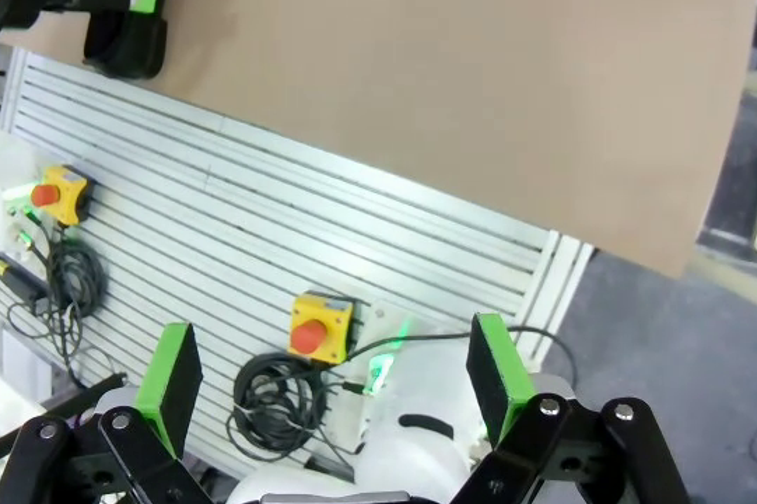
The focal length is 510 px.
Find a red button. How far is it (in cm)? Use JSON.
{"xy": [308, 335], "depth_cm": 60.9}
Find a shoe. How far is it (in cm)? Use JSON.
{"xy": [125, 42], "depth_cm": 50.7}
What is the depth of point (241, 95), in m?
0.56
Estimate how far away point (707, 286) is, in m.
1.12
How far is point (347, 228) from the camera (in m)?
0.68
